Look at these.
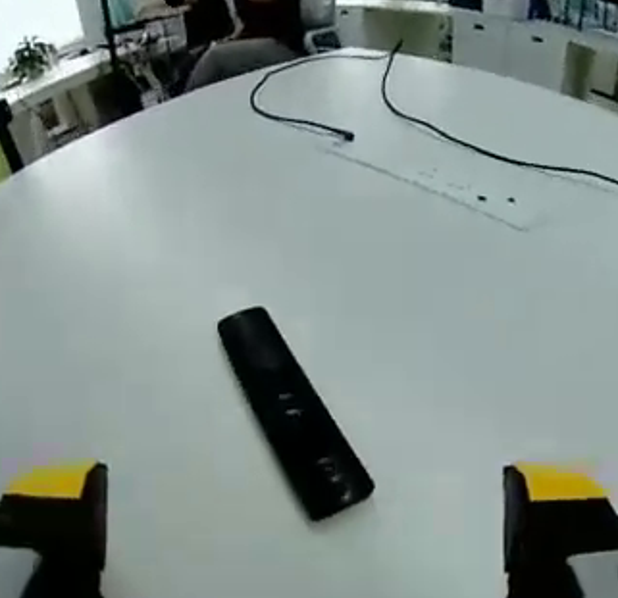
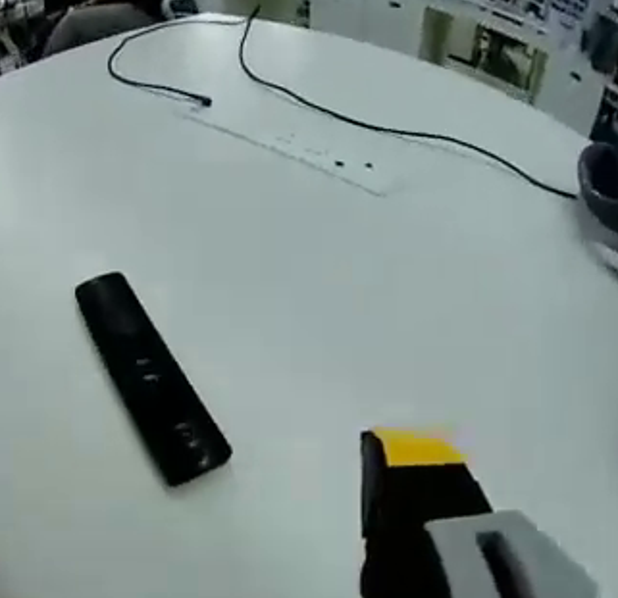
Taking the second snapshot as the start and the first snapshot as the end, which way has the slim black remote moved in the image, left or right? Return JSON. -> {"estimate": "right"}
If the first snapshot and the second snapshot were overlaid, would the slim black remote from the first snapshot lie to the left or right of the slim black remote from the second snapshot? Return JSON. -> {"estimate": "right"}
